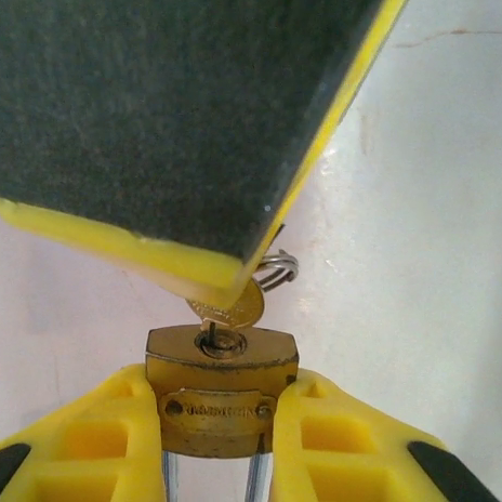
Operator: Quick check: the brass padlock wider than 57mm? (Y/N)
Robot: N.
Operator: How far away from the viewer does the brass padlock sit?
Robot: 78mm.
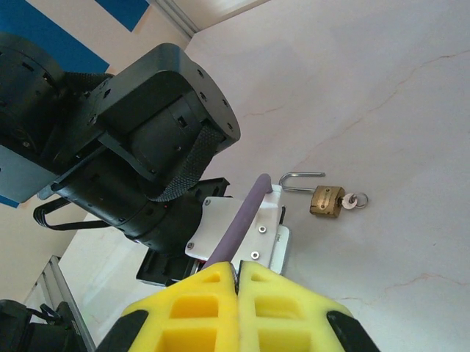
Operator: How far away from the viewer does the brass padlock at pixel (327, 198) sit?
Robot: 272mm.
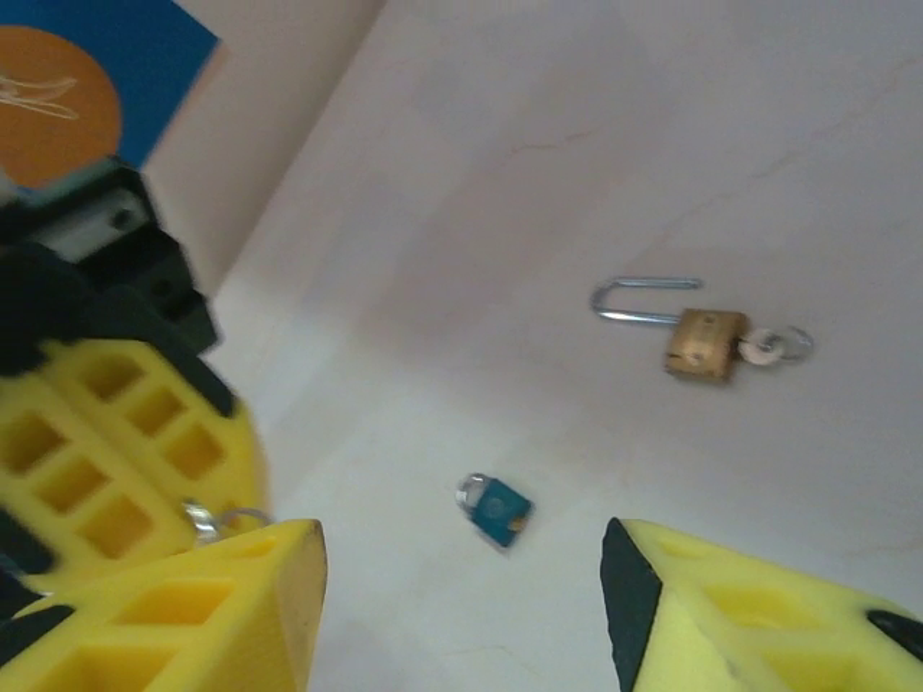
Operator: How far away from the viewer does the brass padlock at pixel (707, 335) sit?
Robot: 232mm.
